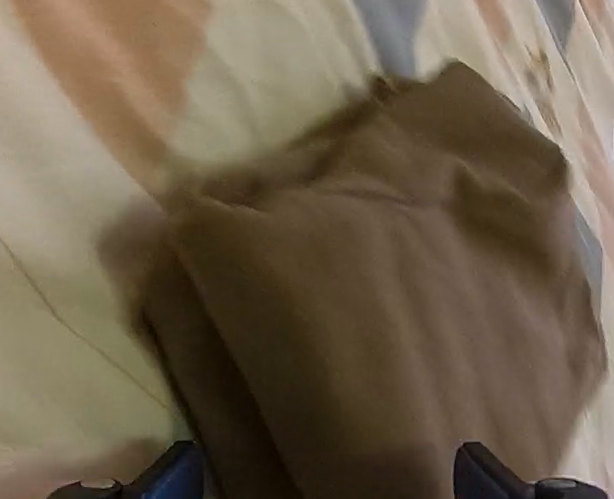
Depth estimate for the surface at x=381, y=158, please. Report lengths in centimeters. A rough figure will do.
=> About 20 cm
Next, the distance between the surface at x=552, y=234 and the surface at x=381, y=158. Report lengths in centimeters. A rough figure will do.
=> About 10 cm
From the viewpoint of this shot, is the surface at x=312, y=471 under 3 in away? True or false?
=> False
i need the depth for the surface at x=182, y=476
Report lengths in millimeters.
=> About 121 mm
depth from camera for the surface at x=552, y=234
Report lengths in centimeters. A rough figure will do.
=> About 25 cm
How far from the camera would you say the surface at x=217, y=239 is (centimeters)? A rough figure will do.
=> About 15 cm
